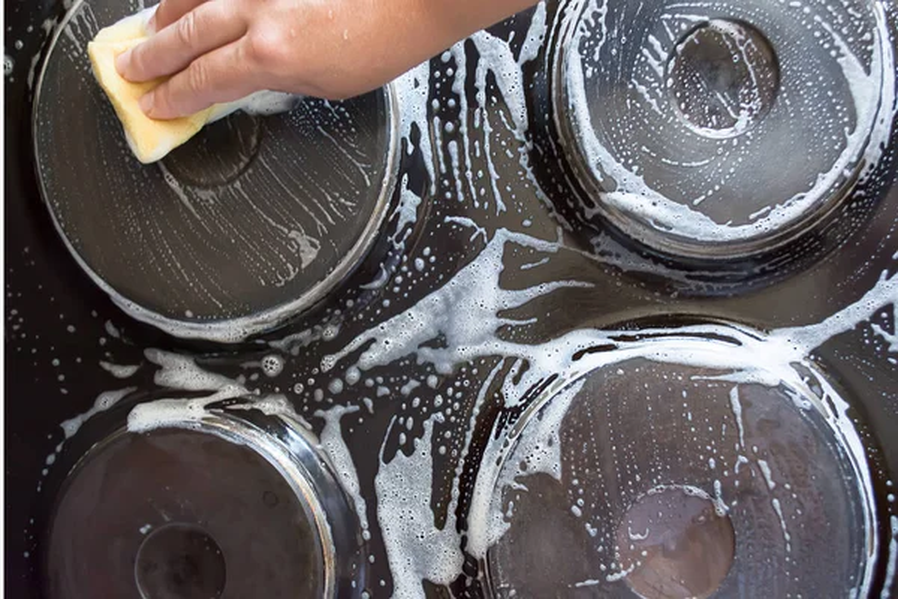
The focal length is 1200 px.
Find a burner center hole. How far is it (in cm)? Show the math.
Location: (722, 78)
Opposite edges: (708, 137), (738, 21)
Span in the image = sqrt((738 - 708)**2 + (137 - 21)**2) = 120 px
Physical span ~ 5.6 cm
Distance from the camera = focal length * physical span / span in the image = 1200 * 5.6 / 120 = 56.0 cm
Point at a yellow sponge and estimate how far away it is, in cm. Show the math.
Location: (130, 93)
Opposite edges: (105, 29), (168, 151)
Span in the image = sqrt((168 - 105)**2 + (151 - 29)**2) = 137 px
Physical span ~ 6.2 cm
Distance from the camera = focal length * physical span / span in the image = 1200 * 6.2 / 137 = 54.3 cm
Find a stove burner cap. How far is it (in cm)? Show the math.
Location: (678, 487)
Opposite edges: (481, 487), (870, 484)
Span in the image = sqrt((870 - 481)**2 + (487 - 484)**2) = 389 px
Physical span ~ 18.2 cm
Distance from the camera = focal length * physical span / span in the image = 1200 * 18.2 / 389 = 56.1 cm
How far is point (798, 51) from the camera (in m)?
0.56
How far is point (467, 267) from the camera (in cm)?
60.0
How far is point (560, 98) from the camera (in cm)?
57.1
